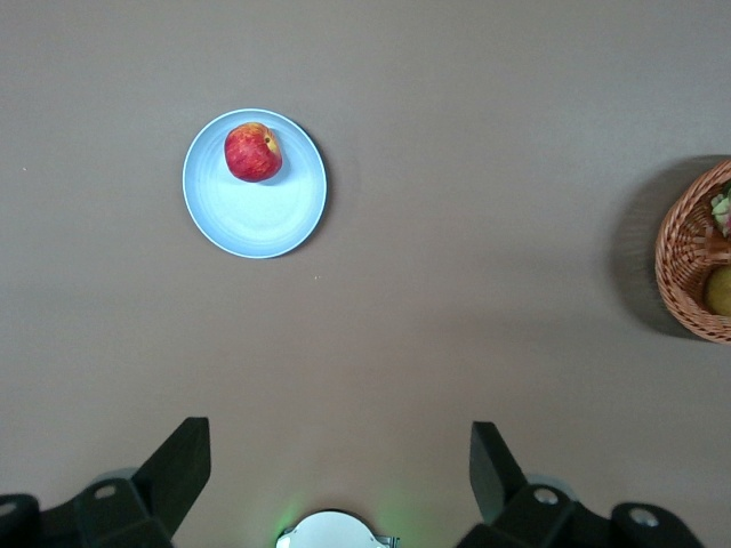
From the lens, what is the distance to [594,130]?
578 millimetres

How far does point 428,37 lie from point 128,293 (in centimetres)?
56.6

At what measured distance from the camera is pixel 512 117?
58.2 cm

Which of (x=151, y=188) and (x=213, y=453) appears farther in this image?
(x=213, y=453)

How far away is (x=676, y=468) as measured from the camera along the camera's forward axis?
0.671 m

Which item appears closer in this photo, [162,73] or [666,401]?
[162,73]

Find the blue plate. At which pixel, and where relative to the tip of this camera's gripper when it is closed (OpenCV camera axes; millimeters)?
(258, 217), offset (-145, -149, 460)

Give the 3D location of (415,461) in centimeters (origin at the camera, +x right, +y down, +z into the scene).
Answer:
(7.3, 29.0, 69.9)

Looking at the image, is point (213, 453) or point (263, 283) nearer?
point (263, 283)

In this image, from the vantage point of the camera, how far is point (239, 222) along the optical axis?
2.060 feet

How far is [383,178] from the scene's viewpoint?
0.610m

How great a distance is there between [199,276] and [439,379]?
390 millimetres

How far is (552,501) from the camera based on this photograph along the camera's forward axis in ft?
0.335

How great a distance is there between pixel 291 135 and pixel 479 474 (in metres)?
0.538

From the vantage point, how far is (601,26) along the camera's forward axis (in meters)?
0.553

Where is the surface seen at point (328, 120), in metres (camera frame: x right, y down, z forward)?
(-0.055, -0.215, 0.599)

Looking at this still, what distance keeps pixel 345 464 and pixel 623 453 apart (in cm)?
42.9

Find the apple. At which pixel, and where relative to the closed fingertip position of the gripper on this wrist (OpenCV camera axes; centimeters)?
[254, 152], offset (-12.3, -20.9, 34.7)

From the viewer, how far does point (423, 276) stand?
2.084ft
